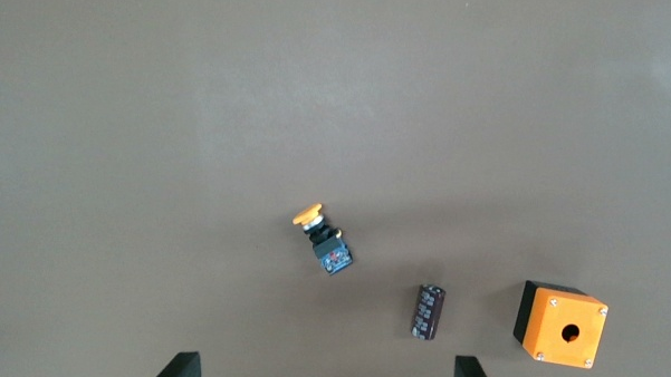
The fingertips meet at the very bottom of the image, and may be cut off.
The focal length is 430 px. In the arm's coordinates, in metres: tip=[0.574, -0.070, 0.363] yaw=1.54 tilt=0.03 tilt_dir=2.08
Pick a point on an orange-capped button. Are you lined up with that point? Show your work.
Orange-capped button: at (323, 239)
Spot straight below the gripper: (341, 229)
Error right in the image ≈ -0.021 m
Error up in the image ≈ -0.010 m
Image right, in the arm's axes = (cos(yaw), sin(yaw)) = (cos(1.54), sin(1.54)) = (0.031, 1.000)
Image up, in the arm's axes = (-sin(yaw), cos(yaw)) = (-1.000, 0.031)
Move = error right × image right + error up × image up = -0.021 × (0.031, 1.000) + (-0.010) × (-1.000, 0.031) = (0.009, -0.021) m
Target = tip + move = (0.574, -0.070) + (0.009, -0.021) = (0.583, -0.091) m
Length of the move = √(0.009² + (-0.021)²) = 0.023 m
Lined up (within 0.02 m)? 0.023 ≥ 0.02, so no
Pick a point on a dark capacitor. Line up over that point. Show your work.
Dark capacitor: at (429, 309)
Spot straight below the gripper: (341, 229)
Error right in the image ≈ 0.104 m
Error up in the image ≈ -0.098 m
Image right, in the arm's axes = (cos(yaw), sin(yaw)) = (cos(1.54), sin(1.54)) = (0.031, 1.000)
Image up, in the arm's axes = (-sin(yaw), cos(yaw)) = (-1.000, 0.031)
Move = error right × image right + error up × image up = 0.104 × (0.031, 1.000) + (-0.098) × (-1.000, 0.031) = (0.101, 0.101) m
Target = tip + move = (0.574, -0.070) + (0.101, 0.101) = (0.675, 0.031) m
Length of the move = √(0.101² + 0.101²) = 0.143 m
Lined up to begin with (within 0.02 m)? 0.143 ≥ 0.02, so no
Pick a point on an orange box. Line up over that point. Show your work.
Orange box: at (561, 326)
Spot straight below the gripper: (341, 229)
Error right in the image ≈ 0.247 m
Error up in the image ≈ -0.108 m
Image right, in the arm's axes = (cos(yaw), sin(yaw)) = (cos(1.54), sin(1.54)) = (0.031, 1.000)
Image up, in the arm's axes = (-sin(yaw), cos(yaw)) = (-1.000, 0.031)
Move = error right × image right + error up × image up = 0.247 × (0.031, 1.000) + (-0.108) × (-1.000, 0.031) = (0.116, 0.244) m
Target = tip + move = (0.574, -0.070) + (0.116, 0.244) = (0.690, 0.174) m
Length of the move = √(0.116² + 0.244²) = 0.270 m
Lined up to begin with (within 0.02 m)? 0.270 ≥ 0.02, so no
